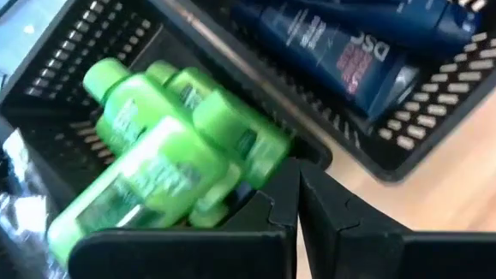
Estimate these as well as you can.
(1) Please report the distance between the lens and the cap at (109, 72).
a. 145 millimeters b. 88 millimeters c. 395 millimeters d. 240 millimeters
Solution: a.
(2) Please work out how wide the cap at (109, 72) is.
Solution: 22 millimeters.
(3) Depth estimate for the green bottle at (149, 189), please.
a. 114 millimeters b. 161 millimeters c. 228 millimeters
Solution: a.
